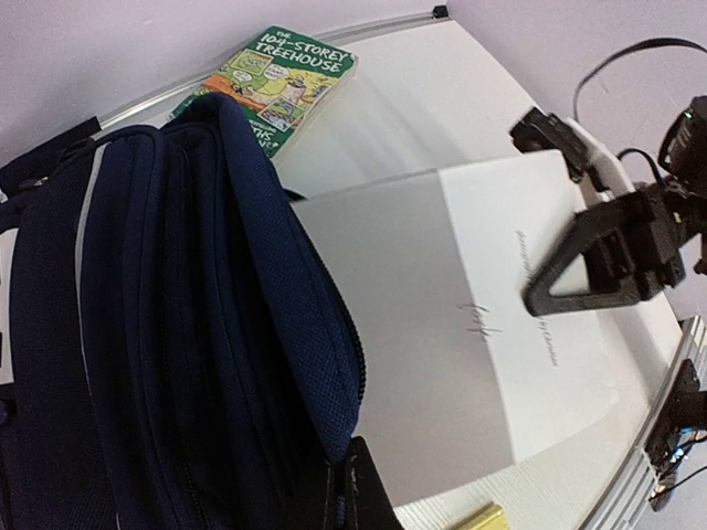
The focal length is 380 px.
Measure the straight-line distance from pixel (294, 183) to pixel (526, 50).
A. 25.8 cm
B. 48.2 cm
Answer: B
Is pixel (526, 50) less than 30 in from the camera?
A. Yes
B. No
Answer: A
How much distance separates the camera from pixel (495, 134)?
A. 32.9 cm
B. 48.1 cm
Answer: B
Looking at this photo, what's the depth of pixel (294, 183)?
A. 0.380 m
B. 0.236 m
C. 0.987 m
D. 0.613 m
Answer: A
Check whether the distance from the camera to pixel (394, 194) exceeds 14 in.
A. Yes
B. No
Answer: B
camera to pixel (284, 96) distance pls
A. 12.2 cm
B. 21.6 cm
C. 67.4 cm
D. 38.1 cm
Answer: D
